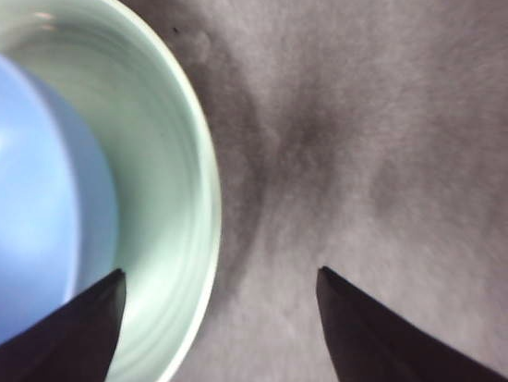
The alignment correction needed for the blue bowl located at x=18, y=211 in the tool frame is 10.4cm to the left and 2.0cm down.
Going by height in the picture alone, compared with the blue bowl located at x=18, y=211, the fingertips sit lower.
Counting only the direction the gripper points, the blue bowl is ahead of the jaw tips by 9.2cm.
